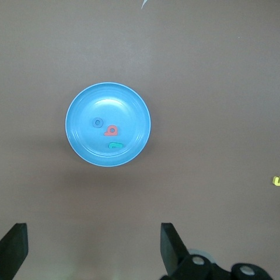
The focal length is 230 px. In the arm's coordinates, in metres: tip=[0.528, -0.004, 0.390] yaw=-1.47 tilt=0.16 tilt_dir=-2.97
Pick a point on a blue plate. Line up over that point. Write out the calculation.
Blue plate: at (108, 124)
Spot straight below the gripper: (102, 128)
Gap right in the picture: about 0.014 m
Gap up in the picture: about 0.009 m
Picture right, in the arm's axes = (cos(yaw), sin(yaw)) = (cos(-1.47), sin(-1.47)) = (0.101, -0.995)
Picture up, in the arm's axes = (-sin(yaw), cos(yaw)) = (0.995, 0.101)
Move = gap right * picture right + gap up * picture up = 0.014 * (0.101, -0.995) + 0.009 * (0.995, 0.101) = (0.010, -0.013) m
New position = tip + move = (0.528, -0.004) + (0.010, -0.013) = (0.538, -0.017) m
Length of the move = sqrt(0.010^2 + (-0.013)^2) = 0.016 m
Lined up before moving (within 0.02 m)? 0.016 < 0.02, so yes
